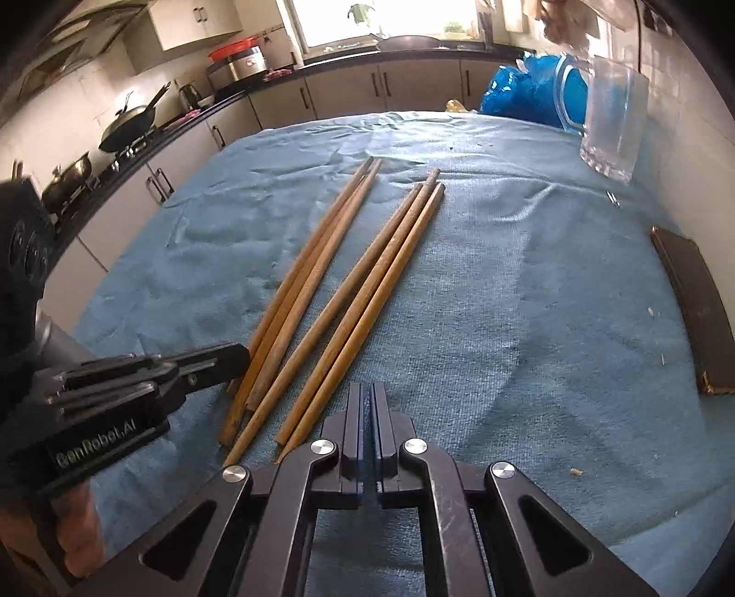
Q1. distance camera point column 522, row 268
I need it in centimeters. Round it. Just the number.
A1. 15

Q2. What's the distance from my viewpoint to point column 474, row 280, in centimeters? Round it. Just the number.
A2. 16

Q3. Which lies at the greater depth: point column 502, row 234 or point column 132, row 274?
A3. point column 132, row 274

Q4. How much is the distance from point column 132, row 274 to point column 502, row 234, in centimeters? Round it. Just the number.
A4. 37

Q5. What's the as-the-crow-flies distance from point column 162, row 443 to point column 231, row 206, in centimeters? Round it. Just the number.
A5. 24

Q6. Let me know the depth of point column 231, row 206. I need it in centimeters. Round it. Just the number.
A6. 27

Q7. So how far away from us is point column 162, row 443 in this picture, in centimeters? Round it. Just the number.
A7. 13

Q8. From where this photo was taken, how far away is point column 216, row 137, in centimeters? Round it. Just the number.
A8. 99

